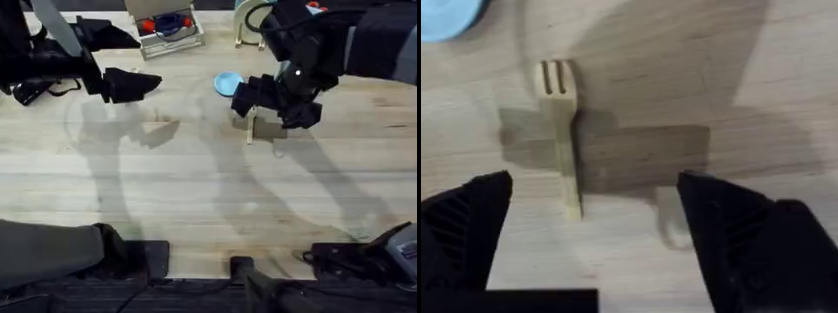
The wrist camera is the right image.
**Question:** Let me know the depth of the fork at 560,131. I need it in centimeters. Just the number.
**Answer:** 23.2

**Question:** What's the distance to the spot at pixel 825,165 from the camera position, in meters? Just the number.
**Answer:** 0.231

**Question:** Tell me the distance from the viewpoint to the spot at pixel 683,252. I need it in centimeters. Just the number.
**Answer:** 26.9

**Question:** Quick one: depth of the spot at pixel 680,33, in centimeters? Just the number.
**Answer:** 20.4

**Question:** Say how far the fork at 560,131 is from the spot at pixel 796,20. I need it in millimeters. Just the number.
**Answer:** 144

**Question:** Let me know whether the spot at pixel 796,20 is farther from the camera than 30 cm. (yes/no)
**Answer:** No

